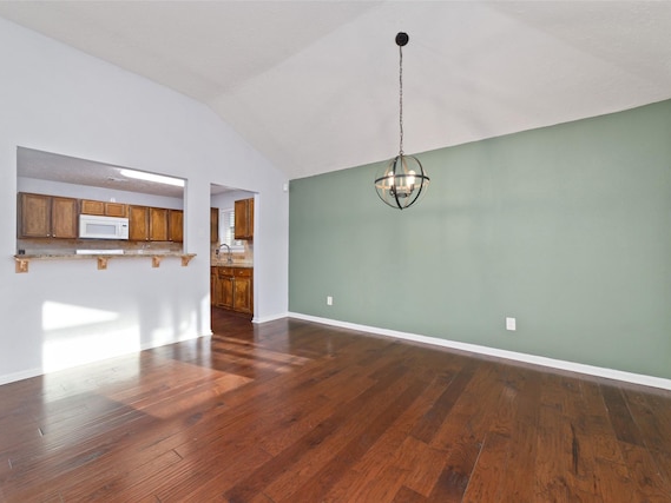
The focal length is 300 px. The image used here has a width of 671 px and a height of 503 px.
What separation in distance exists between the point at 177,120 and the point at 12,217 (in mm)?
1973

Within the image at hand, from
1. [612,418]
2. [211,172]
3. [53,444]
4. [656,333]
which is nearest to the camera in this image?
[53,444]

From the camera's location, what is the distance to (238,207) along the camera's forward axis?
5783 mm

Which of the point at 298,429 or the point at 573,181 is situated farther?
the point at 573,181

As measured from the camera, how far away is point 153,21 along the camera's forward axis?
8.64ft

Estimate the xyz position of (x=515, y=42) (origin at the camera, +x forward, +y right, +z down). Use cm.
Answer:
(252, 147, -170)

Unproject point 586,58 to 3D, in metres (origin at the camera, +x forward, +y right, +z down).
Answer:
(2.51, 2.02, -1.56)

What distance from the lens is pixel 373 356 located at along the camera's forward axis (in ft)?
11.3

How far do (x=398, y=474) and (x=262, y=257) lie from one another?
389 centimetres

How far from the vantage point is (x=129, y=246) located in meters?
6.23

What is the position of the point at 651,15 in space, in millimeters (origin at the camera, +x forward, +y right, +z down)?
(2050, 2072, -1549)

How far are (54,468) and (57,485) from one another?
18 cm

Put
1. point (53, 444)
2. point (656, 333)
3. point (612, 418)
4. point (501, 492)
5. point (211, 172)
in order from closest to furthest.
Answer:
point (501, 492) → point (53, 444) → point (612, 418) → point (656, 333) → point (211, 172)

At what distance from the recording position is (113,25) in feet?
8.80

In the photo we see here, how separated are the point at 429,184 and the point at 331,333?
243 centimetres

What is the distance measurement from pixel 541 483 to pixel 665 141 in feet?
9.96

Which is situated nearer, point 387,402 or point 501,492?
point 501,492

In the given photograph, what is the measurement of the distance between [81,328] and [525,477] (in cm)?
391

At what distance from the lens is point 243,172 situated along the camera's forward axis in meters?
4.63

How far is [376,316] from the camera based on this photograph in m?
4.44

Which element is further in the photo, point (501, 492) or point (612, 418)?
point (612, 418)

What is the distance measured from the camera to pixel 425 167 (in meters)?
3.99

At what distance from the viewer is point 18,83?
266 centimetres
